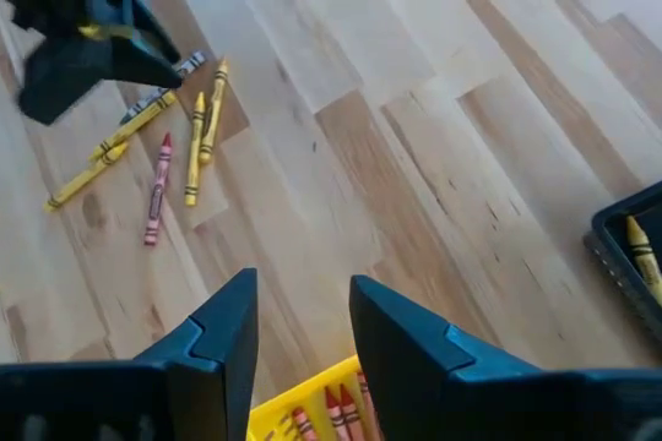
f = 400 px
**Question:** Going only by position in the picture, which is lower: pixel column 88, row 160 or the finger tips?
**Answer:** the finger tips

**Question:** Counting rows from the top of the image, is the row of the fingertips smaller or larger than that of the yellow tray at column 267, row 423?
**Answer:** smaller

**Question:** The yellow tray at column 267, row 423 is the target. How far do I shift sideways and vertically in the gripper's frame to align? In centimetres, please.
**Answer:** 1.6 centimetres to the left, 14.0 centimetres down

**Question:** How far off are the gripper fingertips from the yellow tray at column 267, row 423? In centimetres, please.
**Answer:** 16.3 centimetres

